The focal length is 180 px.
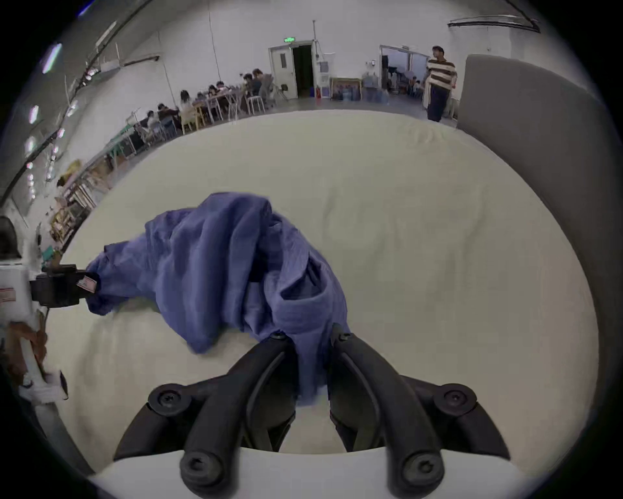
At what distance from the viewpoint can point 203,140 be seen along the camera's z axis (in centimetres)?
62.5

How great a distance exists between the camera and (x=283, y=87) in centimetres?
438.9

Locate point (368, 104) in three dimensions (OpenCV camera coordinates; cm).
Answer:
(162.4, -415.4, 403.7)

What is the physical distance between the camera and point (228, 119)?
368.9 centimetres

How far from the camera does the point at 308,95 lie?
203.11 inches

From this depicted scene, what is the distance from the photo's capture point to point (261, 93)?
3422 millimetres

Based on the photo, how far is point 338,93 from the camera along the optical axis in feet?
14.115

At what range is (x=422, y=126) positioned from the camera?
560mm

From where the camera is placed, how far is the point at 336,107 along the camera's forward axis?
3679 millimetres

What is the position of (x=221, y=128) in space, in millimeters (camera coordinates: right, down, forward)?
(-458, -617, 735)

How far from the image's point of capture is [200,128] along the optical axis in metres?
3.691

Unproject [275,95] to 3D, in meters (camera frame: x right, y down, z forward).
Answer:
(-1.120, -4.847, 4.435)

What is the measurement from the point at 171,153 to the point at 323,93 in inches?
241.45
